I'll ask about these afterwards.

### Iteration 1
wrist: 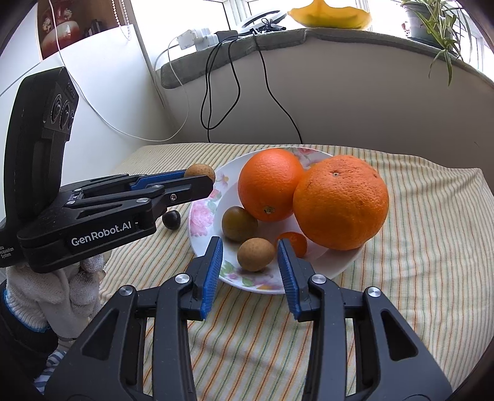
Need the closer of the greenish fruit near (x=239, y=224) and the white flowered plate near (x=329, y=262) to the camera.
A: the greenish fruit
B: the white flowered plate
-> B: the white flowered plate

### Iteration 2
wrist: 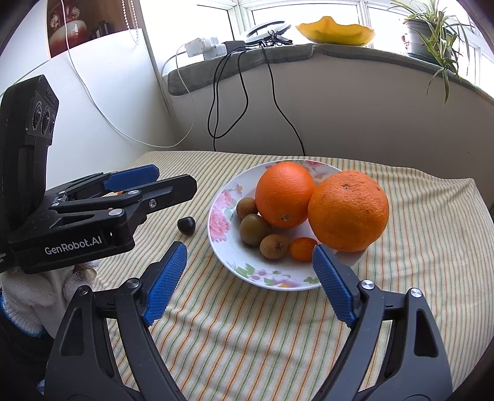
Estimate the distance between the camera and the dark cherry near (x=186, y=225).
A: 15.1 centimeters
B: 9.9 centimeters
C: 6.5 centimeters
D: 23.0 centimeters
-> D: 23.0 centimeters
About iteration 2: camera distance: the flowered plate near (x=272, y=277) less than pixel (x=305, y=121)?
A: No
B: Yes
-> B: Yes
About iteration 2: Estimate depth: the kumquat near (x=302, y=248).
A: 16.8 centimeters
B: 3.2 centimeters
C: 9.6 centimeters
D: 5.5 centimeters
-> A: 16.8 centimeters

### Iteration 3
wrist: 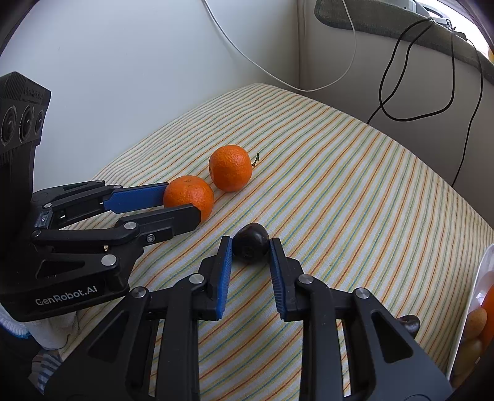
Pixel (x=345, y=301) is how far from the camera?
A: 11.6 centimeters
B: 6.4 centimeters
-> B: 6.4 centimeters
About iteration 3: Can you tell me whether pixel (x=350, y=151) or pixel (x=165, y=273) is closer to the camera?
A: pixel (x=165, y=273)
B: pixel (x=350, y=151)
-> A: pixel (x=165, y=273)
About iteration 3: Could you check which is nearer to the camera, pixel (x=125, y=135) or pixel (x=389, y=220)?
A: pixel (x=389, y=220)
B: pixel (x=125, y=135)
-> A: pixel (x=389, y=220)

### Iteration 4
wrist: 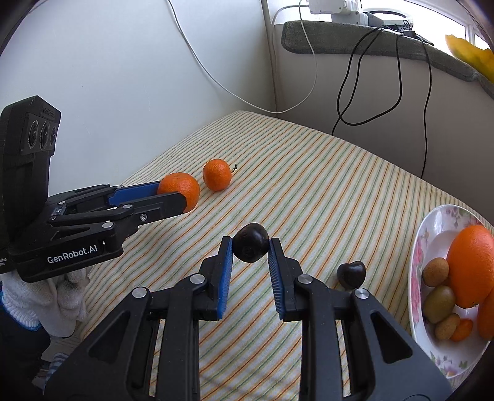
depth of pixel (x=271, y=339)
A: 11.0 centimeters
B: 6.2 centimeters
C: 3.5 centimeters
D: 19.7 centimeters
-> A: 11.0 centimeters
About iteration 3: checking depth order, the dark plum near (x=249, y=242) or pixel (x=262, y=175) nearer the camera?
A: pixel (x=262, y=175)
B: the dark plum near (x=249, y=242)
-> B: the dark plum near (x=249, y=242)
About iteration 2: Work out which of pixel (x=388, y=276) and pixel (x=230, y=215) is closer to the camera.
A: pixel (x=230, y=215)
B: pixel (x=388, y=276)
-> B: pixel (x=388, y=276)

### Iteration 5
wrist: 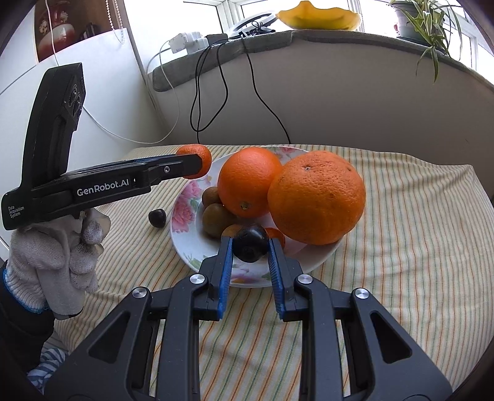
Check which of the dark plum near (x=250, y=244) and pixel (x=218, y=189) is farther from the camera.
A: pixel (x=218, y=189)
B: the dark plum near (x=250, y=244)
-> A: pixel (x=218, y=189)
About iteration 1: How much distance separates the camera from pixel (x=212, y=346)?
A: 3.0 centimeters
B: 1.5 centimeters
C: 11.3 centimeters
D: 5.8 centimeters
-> C: 11.3 centimeters
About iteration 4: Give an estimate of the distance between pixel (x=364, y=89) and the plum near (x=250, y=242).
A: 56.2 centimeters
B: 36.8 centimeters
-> B: 36.8 centimeters
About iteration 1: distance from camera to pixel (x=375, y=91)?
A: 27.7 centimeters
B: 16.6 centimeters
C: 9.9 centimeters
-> A: 27.7 centimeters
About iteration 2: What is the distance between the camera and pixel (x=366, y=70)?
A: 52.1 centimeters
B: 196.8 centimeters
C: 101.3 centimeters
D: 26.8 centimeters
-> D: 26.8 centimeters
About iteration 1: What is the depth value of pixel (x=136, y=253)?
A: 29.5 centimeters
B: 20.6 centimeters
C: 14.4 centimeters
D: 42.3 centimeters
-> B: 20.6 centimeters
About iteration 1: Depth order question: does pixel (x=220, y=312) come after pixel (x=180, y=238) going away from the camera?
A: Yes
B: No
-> B: No
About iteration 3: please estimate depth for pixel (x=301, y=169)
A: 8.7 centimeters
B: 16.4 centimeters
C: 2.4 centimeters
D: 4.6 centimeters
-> B: 16.4 centimeters
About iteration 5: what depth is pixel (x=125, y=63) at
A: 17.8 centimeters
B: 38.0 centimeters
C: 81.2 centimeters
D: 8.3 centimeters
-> B: 38.0 centimeters
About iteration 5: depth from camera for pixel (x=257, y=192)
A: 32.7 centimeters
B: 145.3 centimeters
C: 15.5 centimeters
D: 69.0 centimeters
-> C: 15.5 centimeters
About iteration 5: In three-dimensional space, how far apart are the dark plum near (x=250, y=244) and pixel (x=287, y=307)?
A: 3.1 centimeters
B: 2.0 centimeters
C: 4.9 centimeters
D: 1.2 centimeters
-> C: 4.9 centimeters
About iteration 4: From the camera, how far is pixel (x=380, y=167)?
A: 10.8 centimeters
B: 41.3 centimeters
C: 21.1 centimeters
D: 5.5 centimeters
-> C: 21.1 centimeters
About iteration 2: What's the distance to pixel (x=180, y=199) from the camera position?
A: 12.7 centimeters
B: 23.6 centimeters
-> A: 12.7 centimeters
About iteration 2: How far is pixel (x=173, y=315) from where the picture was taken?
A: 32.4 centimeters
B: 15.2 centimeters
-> B: 15.2 centimeters
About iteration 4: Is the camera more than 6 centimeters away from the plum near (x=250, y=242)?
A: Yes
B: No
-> A: Yes
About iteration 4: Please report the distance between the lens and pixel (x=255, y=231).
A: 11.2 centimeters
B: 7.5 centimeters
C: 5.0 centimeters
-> A: 11.2 centimeters
